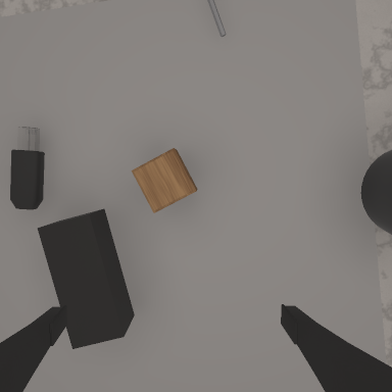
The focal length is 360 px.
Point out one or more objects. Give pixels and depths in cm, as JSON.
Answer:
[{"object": "block", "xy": [164, 180], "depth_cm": 20.9}, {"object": "plug", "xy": [26, 169], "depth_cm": 22.5}]

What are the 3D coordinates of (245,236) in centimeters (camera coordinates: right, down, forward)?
(3.3, 2.7, 23.9)

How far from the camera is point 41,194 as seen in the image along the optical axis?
235 mm

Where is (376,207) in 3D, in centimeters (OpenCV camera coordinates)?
(10.3, 0.7, 21.1)

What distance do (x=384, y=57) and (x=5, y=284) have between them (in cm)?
29.1

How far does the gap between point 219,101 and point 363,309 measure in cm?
16.6

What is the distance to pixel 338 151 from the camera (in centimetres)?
23.4

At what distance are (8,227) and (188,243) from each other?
124mm

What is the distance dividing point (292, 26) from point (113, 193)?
0.16 m

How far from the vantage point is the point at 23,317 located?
24.7 centimetres

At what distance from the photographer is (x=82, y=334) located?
212 mm

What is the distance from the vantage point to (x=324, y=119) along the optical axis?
233 mm

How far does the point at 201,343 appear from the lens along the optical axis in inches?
9.64

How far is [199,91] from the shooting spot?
234 mm

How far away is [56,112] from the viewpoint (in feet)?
0.78
